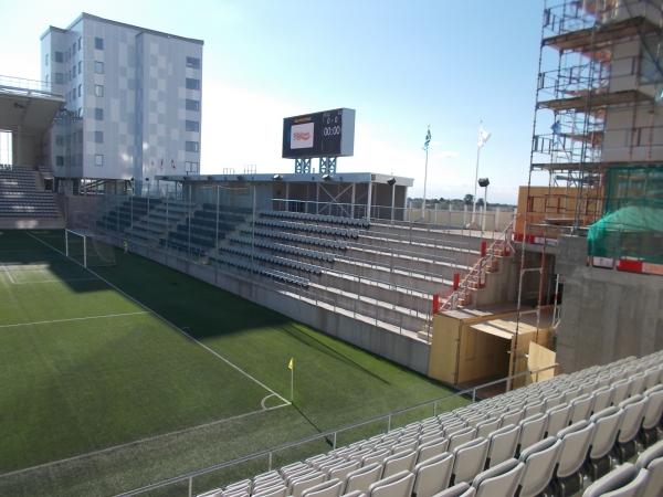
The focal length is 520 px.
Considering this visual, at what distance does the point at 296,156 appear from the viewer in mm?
32156

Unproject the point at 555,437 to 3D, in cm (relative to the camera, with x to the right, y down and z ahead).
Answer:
(226, 191, 525)

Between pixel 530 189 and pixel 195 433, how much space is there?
1464 centimetres

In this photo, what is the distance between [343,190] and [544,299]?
1418cm

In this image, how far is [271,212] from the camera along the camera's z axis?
99.3 feet

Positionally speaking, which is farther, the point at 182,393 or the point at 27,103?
the point at 27,103

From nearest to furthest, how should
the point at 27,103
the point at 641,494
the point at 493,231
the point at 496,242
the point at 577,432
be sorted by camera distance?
the point at 641,494 < the point at 577,432 < the point at 496,242 < the point at 493,231 < the point at 27,103

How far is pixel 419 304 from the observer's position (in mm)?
17172

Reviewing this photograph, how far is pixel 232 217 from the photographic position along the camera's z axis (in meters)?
31.9

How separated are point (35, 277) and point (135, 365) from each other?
49.6 feet

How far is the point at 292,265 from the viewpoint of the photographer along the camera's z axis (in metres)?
23.6

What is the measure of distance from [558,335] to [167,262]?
24815 mm

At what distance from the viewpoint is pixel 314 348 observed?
1653cm

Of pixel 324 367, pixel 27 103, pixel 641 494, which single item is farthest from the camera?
pixel 27 103

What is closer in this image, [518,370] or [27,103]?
[518,370]

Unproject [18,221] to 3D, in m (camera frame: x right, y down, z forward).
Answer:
(-28.80, -2.49, 47.88)

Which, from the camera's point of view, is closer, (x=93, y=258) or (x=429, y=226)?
(x=429, y=226)

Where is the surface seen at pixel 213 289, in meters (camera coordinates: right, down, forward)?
(-5.72, 2.01, 25.31)

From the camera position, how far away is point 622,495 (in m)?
3.23

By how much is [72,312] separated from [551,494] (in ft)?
61.0

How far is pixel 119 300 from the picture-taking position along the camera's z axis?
2162 cm

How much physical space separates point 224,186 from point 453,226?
19.9 meters

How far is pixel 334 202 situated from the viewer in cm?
2884
